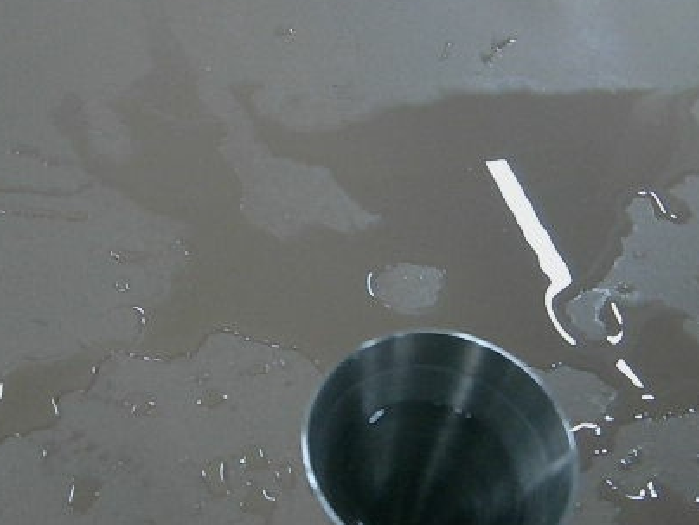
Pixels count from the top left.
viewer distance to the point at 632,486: 26.0 cm.
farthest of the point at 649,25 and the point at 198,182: The point at 649,25.
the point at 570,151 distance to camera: 35.7 cm.
